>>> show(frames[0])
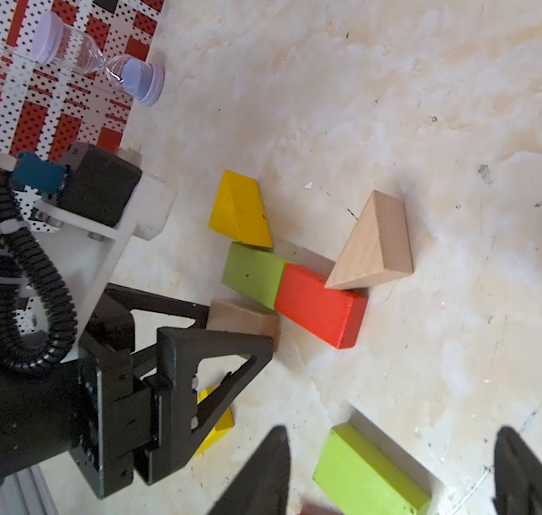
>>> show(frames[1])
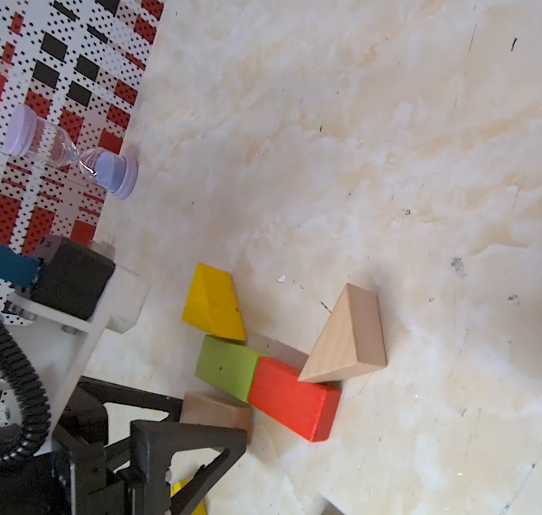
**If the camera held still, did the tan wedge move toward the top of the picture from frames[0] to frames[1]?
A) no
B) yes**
A)

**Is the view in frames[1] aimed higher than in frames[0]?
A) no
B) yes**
B)

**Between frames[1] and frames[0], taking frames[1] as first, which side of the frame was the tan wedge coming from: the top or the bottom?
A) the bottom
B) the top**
A)

